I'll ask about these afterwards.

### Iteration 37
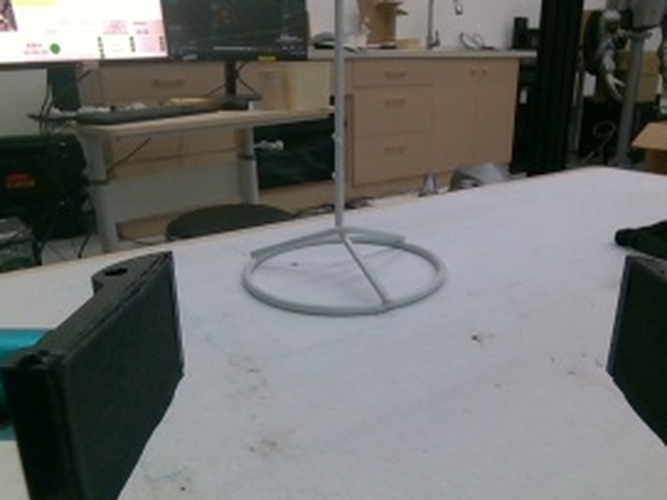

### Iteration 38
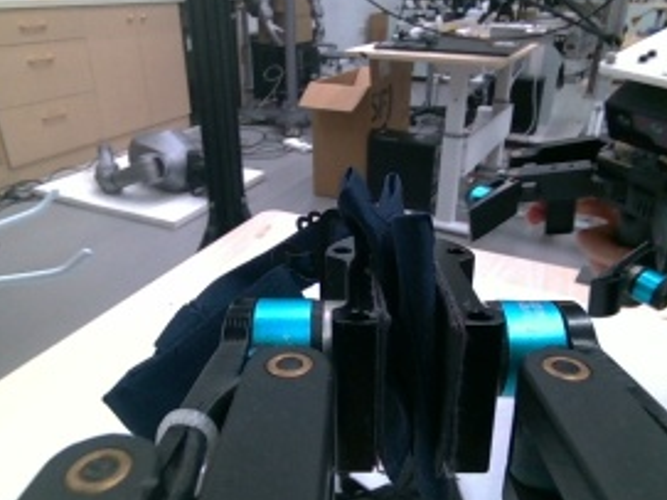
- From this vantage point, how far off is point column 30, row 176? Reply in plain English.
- 2.663 meters or so.
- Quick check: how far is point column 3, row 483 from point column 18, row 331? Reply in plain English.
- The distance is about 1.409 meters.
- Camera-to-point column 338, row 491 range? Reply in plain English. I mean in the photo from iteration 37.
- The depth is 0.180 meters.
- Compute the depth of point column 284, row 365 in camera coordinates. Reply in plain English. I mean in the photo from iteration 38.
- Roughly 0.073 meters.
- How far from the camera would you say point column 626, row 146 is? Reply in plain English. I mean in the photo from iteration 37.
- 3.339 meters, roughly.
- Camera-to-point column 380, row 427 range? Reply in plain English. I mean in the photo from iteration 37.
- Estimated at 0.212 meters.
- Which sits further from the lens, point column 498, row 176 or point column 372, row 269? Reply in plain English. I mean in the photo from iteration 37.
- My answer is point column 498, row 176.
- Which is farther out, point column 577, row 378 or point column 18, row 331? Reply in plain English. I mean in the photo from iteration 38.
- Point column 18, row 331.
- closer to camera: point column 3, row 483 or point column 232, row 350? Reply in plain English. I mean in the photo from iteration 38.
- I'd say point column 232, row 350.
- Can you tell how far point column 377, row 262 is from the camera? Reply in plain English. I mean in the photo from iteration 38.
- Maybe 0.102 meters.
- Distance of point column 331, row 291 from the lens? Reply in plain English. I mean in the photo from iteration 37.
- Looks like 0.339 meters.
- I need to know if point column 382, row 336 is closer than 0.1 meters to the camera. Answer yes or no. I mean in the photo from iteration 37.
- no
